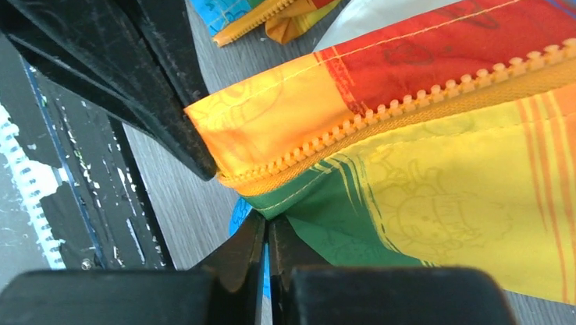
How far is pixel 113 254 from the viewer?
0.906 ft

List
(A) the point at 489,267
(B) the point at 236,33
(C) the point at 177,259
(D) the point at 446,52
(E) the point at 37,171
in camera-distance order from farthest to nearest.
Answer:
(E) the point at 37,171
(C) the point at 177,259
(B) the point at 236,33
(A) the point at 489,267
(D) the point at 446,52

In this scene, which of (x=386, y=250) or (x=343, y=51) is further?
(x=386, y=250)

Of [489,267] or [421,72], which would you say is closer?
[421,72]

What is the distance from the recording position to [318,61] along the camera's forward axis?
3.83 inches

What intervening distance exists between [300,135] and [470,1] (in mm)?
58

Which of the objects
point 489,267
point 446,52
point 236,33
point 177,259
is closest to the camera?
point 446,52

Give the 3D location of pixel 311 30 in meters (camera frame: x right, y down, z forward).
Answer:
(0.014, -0.079, 0.204)

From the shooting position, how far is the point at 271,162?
0.349ft

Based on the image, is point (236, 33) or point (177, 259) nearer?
point (236, 33)

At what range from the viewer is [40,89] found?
0.901 ft

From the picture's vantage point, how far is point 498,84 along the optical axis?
0.302 ft

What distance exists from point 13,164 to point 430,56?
35.1 centimetres

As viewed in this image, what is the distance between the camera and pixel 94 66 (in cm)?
8.7

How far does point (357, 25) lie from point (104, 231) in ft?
0.834

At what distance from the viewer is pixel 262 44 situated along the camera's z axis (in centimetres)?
21.5

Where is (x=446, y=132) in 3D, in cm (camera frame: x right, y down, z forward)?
(4.7, -0.9, 10.3)

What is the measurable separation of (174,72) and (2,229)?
1.095 feet

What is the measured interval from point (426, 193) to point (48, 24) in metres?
0.116

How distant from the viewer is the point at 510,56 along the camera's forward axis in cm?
9.0

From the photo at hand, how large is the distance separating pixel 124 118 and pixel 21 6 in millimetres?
60

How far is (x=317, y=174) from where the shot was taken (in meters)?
0.109

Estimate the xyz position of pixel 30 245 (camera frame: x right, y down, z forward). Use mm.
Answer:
(-244, 79, 302)
